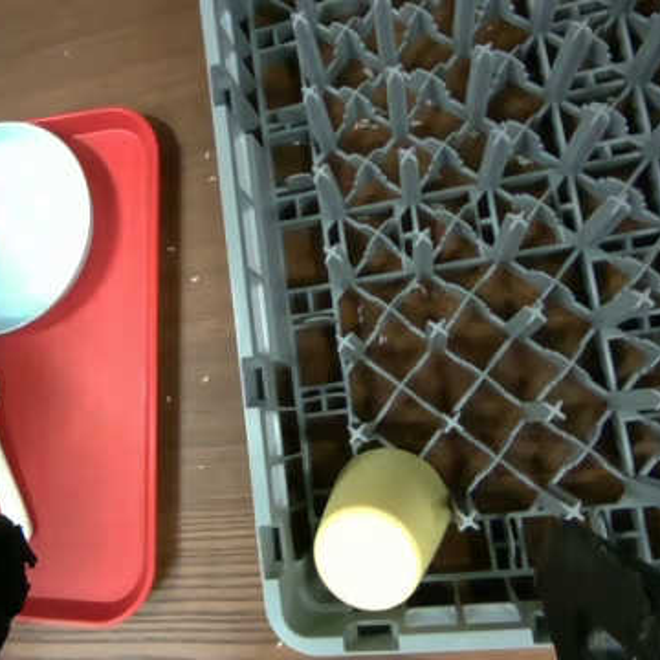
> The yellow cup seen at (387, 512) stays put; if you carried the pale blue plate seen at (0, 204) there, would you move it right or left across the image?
Right
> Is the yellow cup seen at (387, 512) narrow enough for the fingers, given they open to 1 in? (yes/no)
No
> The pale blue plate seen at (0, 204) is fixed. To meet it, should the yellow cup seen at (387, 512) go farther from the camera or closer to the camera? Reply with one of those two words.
Farther
